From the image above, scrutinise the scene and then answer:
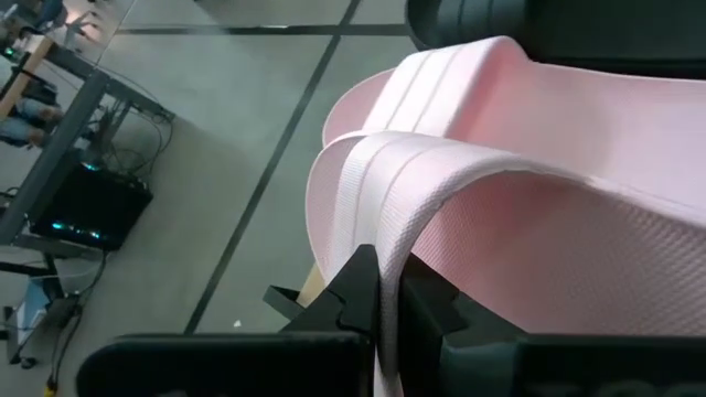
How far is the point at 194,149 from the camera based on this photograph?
2.397m

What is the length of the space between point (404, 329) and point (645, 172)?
0.611 ft

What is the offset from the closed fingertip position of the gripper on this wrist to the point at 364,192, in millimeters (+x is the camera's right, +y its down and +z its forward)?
(-7, -22, 10)

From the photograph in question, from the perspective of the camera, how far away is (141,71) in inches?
128.59

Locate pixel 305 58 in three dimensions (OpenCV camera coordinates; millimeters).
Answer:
(-298, -845, 2114)

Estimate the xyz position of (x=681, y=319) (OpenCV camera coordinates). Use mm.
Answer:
(103, 37, 111)

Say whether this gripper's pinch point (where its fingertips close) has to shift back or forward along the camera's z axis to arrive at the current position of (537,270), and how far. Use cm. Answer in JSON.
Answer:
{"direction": "forward", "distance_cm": 2.9}

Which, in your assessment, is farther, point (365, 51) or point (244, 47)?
point (244, 47)

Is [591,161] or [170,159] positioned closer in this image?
[591,161]

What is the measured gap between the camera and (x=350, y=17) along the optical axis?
6.661ft

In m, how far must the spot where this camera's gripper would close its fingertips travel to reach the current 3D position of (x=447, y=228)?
0.042

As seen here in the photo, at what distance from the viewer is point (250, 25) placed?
101.24 inches

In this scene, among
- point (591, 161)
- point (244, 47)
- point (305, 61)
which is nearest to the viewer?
point (591, 161)

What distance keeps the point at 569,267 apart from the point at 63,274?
10.931 ft

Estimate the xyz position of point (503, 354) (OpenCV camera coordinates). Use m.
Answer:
(0.016, 0.017, 0.039)

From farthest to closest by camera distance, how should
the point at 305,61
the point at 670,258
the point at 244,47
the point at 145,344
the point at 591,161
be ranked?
the point at 244,47 > the point at 305,61 > the point at 591,161 > the point at 670,258 > the point at 145,344

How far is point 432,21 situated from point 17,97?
2.730 meters

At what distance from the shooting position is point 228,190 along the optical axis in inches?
81.24

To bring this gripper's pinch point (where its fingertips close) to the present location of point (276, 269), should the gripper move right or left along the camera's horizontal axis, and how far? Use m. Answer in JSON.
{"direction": "left", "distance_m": 0.382}

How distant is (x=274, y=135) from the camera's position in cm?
202.0

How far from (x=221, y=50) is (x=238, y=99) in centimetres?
63.6

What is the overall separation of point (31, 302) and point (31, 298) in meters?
0.034

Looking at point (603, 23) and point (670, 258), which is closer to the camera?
point (670, 258)

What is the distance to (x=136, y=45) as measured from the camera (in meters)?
3.508

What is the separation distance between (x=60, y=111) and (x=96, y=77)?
443 mm

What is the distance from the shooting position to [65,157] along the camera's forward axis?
224.4 cm

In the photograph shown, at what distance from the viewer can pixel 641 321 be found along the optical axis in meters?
0.120
